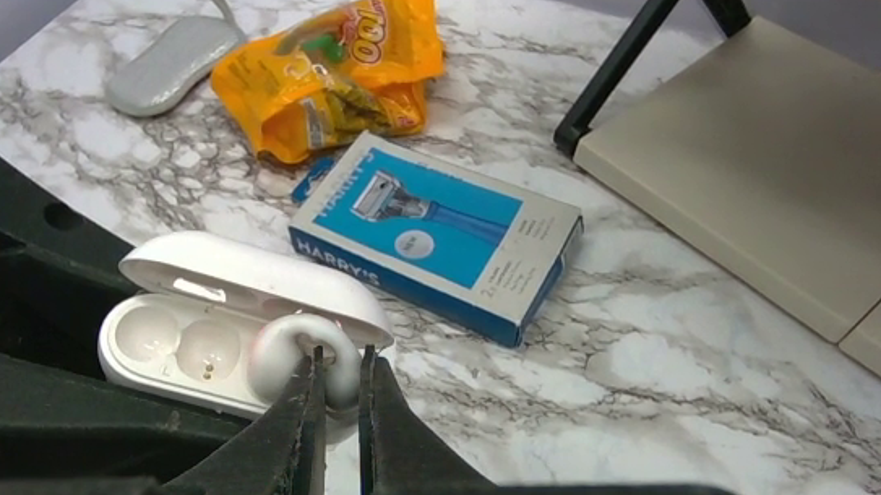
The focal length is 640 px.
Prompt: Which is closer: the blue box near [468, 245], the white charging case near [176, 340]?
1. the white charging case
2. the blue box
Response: 1

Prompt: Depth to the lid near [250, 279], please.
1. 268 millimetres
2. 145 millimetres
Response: 2

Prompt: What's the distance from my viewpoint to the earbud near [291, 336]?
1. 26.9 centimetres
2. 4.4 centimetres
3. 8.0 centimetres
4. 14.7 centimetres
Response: 4

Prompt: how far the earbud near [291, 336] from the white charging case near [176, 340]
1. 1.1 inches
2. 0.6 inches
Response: 1

